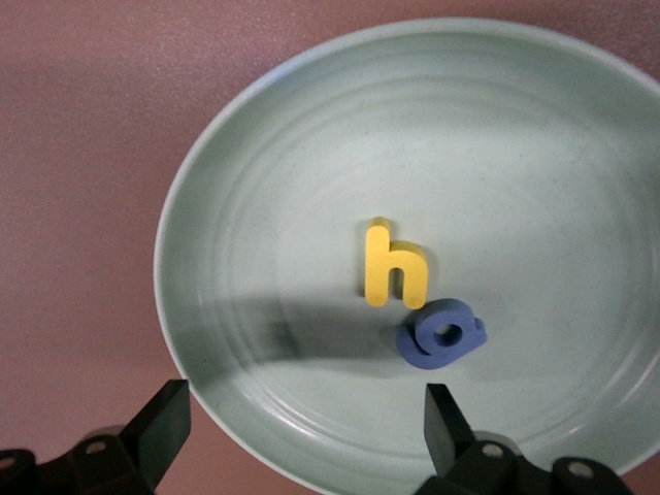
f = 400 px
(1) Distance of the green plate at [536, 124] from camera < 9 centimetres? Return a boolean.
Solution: false
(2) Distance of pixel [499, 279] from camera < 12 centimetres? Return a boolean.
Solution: false
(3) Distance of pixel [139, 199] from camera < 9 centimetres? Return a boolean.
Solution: false
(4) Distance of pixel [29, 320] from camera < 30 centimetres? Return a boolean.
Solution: true
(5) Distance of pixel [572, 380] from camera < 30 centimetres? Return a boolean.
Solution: true
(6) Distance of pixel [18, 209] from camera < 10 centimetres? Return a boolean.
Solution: false
